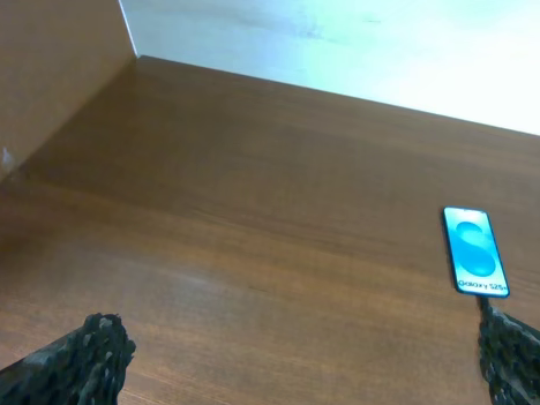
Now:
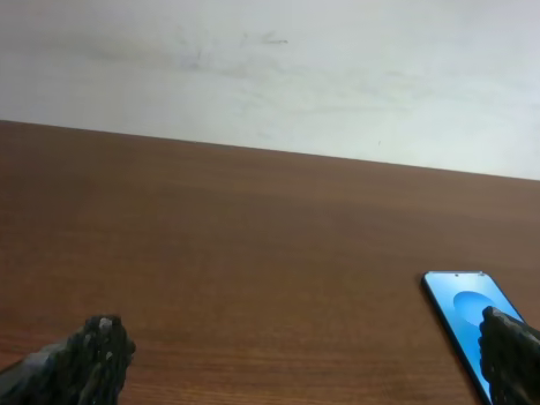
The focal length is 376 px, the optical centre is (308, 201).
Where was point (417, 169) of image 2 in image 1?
[469, 123]
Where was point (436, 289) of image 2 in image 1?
[449, 218]
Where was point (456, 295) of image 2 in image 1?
[459, 224]
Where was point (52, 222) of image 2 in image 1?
[230, 149]
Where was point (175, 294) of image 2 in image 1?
[302, 202]
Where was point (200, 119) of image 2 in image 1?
[310, 71]
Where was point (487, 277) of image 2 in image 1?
[485, 214]
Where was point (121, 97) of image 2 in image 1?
[257, 51]
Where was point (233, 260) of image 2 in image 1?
[332, 185]
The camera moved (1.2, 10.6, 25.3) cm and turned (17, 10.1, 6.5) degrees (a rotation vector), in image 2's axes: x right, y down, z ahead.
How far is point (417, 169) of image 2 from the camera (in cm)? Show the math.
Same point in image 1: (469, 123)
Lens distortion: small
With the camera's turn undone = (469, 123) rotated by (-17, -10.1, -6.5) degrees = (390, 224)
Shift in y = 224 − 169 = 55 px
Pixels from centre = 224 − 201 = 23 px
Depth = (focal length × move down − pixels from centre × move ahead) / shift = (376 × 10.6 − 23 × 25.3) / 55 = (3985.6 − 581.9) / 55 = 3403.7 / 55 = 61.9 cm
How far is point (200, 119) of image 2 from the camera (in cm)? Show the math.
Same point in image 1: (310, 71)
Lens distortion: small
With the camera's turn undone = (310, 71) rotated by (-17, -10.1, -6.5) degrees = (236, 191)
Shift in y = 191 − 119 = 72 px
Pixels from centre = 191 − 201 = -10 px
Depth = (focal length × move down − pixels from centre × move ahead) / shift = (376 × 10.6 − (-10) × 25.3) / 72 = (3985.6 − (-253)) / 72 = 4238.6 / 72 = 58.9 cm
